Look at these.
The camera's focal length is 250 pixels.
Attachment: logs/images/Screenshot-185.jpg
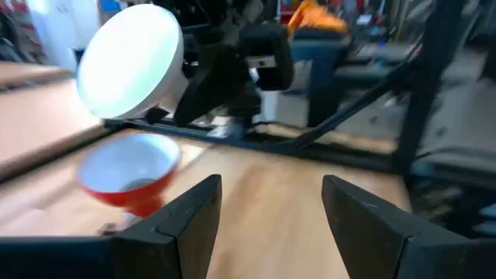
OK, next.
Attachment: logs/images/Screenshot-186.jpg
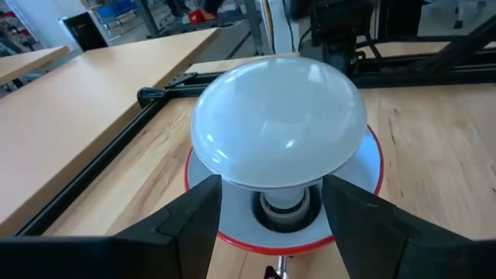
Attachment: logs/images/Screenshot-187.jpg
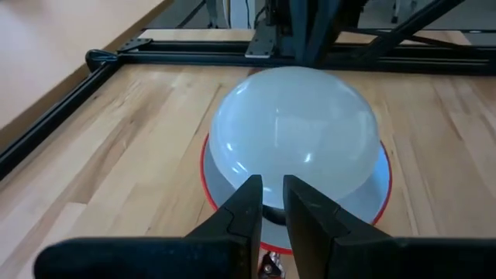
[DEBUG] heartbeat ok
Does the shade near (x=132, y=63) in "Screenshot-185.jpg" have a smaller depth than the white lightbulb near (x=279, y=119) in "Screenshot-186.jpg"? No.
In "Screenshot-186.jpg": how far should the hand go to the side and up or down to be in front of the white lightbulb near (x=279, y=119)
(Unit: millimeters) Right by 4mm; up by 24mm.
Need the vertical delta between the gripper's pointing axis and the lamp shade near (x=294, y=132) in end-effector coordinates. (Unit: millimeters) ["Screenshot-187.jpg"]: Up by 14mm.
